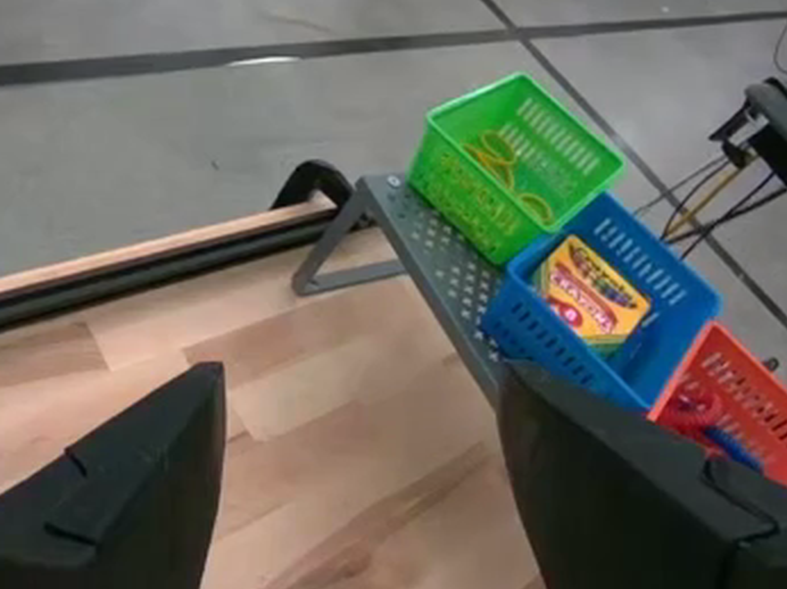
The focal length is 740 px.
Depth of the blue basket at x=535, y=339 from the viewer? (Unit: millimetres) -> 441 millimetres.
How far must the fingertips go to be at the yellow crayon box at x=585, y=289? (Unit: millimetres) -> 410 millimetres.
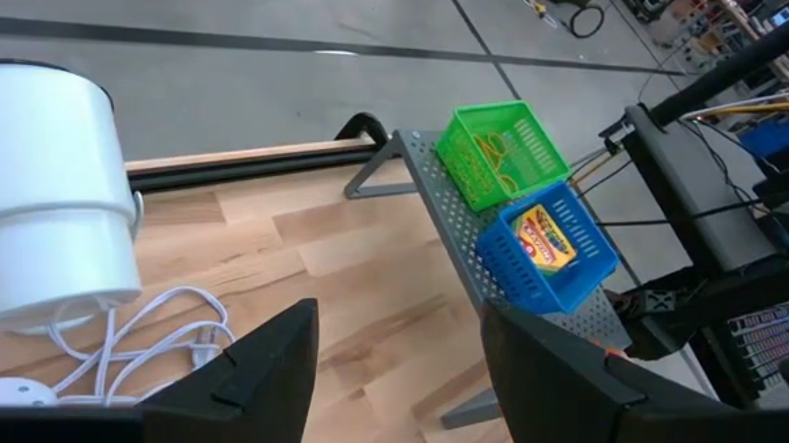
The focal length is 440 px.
Depth of the blue basket at x=540, y=293 from the viewer? (Unit: millimetres) -> 413 millimetres.
How far must the fingertips go to be at the white cylinder at x=25, y=156? (Unit: millimetres) -> 261 millimetres.
